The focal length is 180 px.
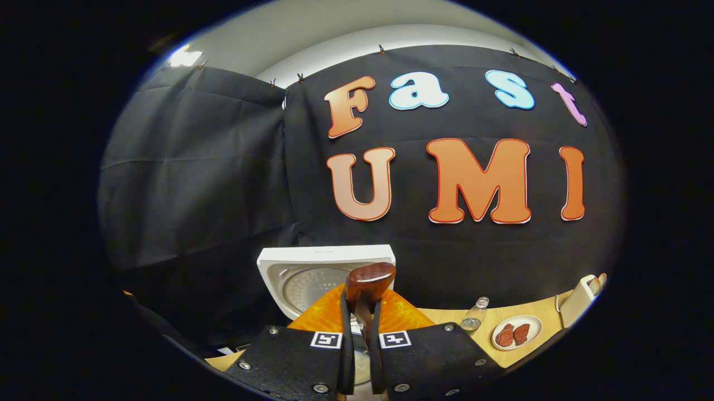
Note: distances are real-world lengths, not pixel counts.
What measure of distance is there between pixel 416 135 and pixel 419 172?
15.4cm

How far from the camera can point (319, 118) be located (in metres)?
0.762

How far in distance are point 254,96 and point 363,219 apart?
3.192 ft

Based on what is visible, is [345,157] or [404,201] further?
[345,157]

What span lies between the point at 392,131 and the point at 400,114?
86 mm

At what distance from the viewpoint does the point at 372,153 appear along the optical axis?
0.648 meters

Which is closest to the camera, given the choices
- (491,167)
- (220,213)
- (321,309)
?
(321,309)

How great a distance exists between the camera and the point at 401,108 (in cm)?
57.0

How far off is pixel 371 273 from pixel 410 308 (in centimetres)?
4.0

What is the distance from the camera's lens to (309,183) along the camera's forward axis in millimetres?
827

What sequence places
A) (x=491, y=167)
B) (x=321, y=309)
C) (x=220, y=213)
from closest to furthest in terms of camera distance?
(x=321, y=309), (x=491, y=167), (x=220, y=213)

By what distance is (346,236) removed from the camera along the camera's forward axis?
2.483ft

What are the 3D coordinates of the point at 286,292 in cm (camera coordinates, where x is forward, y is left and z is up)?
(25.6, 12.8, -17.5)

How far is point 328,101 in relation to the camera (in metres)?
0.724

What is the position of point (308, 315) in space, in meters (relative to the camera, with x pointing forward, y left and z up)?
(0.087, 0.032, -0.078)

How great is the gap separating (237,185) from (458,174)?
33.89 inches

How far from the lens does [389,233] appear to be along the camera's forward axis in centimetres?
65.6

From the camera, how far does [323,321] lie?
0.081 m

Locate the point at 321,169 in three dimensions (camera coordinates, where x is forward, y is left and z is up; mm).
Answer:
(784, 176, 182)

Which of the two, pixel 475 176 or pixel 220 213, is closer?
pixel 475 176

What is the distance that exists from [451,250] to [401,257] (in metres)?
0.194

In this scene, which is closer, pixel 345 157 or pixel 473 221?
pixel 473 221

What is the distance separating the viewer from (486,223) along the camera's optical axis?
0.477 m
